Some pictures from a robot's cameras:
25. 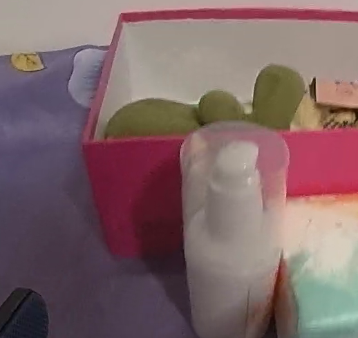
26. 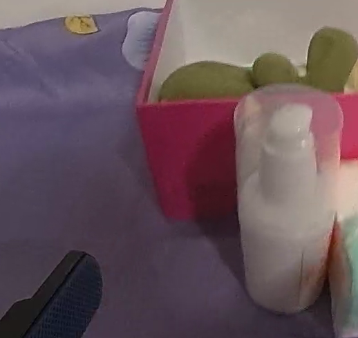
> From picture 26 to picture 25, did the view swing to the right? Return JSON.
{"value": "yes"}
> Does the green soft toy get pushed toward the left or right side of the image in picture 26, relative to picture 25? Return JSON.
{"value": "right"}
